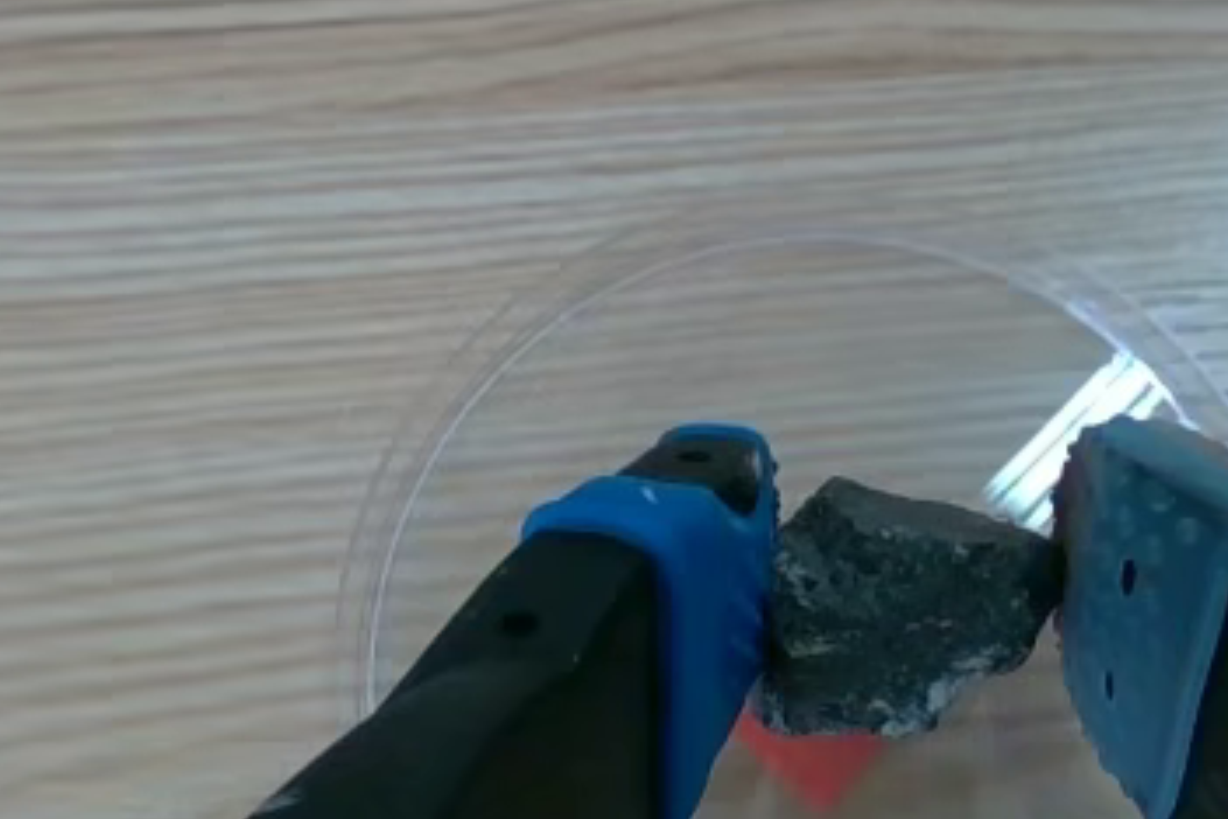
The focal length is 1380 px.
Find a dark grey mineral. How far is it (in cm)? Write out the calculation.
Location: (911, 600)
Edge pixels: (773, 601), (1033, 636)
Size in the image = √((1033 − 773)² + (636 − 601)²) = 262 px
Physical size ≈ 2.7 cm
Depth = focal length × physical size / size in the image = 1380 × 2.7 / 262 = 14.2 cm
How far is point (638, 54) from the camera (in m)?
0.16
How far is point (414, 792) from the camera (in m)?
0.08
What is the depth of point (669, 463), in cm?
13.3
